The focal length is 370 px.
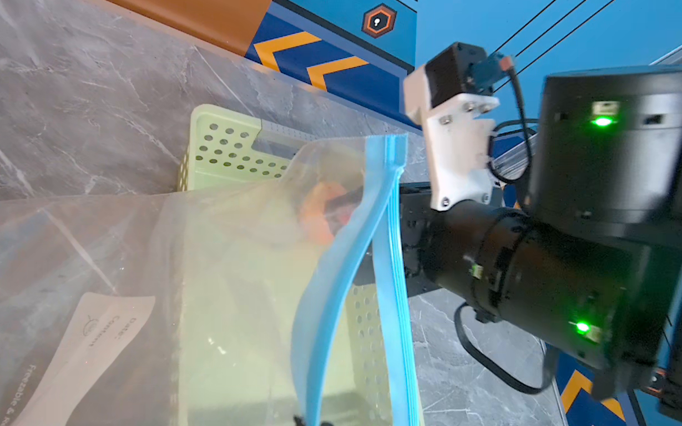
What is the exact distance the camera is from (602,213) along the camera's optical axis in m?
0.156

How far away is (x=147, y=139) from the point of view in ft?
1.206

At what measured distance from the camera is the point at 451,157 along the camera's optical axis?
0.245 metres

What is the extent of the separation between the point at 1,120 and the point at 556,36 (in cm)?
67.1

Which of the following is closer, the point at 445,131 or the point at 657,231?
the point at 657,231

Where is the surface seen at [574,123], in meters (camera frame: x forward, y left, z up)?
(0.156, -0.091, 0.032)

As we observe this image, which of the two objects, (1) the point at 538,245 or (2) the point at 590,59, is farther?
(2) the point at 590,59

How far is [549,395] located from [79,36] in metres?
0.771

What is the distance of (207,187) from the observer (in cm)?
38.3

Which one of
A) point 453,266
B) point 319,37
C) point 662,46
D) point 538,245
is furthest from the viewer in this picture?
point 662,46

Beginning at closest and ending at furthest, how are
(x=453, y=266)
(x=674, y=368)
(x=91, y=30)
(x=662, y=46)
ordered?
(x=674, y=368), (x=453, y=266), (x=91, y=30), (x=662, y=46)

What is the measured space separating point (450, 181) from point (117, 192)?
0.944ft

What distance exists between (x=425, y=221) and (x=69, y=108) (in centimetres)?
33.2

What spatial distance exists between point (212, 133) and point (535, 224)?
27.3 centimetres

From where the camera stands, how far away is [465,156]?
24.9 cm

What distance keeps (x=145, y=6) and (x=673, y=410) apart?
55.4 centimetres

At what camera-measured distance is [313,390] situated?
0.085 meters

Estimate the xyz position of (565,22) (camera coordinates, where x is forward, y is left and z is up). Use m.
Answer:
(0.552, -0.309, 0.245)

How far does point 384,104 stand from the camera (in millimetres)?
644

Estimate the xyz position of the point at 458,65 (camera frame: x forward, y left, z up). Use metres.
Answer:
(0.234, -0.069, 0.082)

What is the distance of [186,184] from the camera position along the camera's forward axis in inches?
13.52

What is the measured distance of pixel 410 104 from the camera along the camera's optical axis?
0.842 ft
